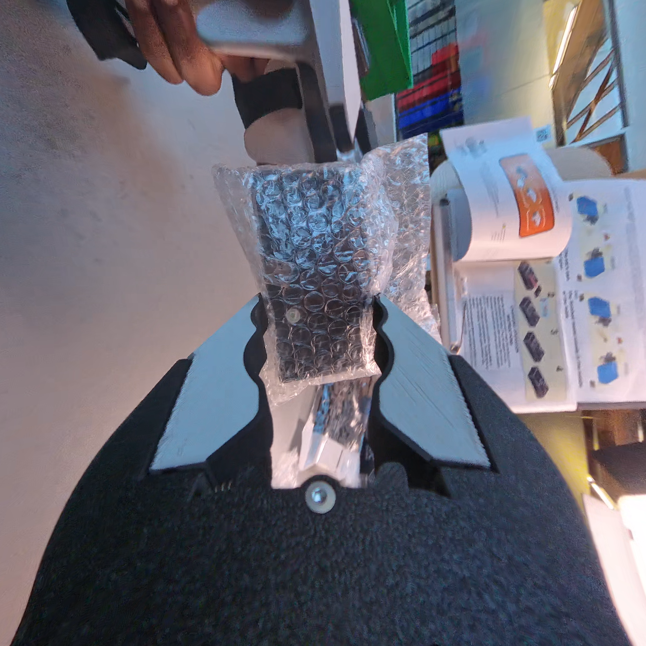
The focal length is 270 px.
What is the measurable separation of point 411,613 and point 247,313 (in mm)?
101

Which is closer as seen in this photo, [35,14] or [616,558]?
[35,14]

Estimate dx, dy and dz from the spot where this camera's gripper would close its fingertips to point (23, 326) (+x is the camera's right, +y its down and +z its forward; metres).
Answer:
(-0.144, 0.016, -0.023)

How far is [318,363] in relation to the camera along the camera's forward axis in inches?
5.70

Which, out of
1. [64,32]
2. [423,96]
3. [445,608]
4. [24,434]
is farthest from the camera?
[423,96]

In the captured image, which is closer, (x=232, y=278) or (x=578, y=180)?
(x=232, y=278)

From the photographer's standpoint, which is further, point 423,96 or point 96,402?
point 423,96

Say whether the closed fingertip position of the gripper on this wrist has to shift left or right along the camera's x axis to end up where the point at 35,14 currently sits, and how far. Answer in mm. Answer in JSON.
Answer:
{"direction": "left", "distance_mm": 150}

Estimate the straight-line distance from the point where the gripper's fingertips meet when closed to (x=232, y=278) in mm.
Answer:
127

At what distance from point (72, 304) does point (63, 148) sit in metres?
0.086

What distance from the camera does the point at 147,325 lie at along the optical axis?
0.179m

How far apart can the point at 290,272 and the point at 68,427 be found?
0.465 ft

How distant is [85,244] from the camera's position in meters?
0.154

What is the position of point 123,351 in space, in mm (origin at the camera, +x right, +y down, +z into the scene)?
(-122, 18, 166)

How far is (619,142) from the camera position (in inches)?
115.78

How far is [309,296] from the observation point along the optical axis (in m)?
0.132

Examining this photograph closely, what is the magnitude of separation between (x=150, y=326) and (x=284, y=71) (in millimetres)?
176

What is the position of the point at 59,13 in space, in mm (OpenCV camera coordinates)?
(-147, -172, 151)

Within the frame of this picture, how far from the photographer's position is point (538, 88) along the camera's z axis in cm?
330.9

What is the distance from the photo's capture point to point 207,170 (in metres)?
0.230

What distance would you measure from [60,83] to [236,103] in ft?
0.305

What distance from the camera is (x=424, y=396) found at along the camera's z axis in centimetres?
7.8

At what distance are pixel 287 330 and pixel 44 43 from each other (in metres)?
0.201

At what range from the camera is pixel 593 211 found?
1.156 feet

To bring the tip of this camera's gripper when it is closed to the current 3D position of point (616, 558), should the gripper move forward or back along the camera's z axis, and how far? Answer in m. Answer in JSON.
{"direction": "forward", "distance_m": 0.251}

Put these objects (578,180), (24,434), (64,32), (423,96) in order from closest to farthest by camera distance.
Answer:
1. (24,434)
2. (64,32)
3. (578,180)
4. (423,96)

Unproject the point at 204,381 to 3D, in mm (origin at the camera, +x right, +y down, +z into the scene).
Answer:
(-36, 18, 82)
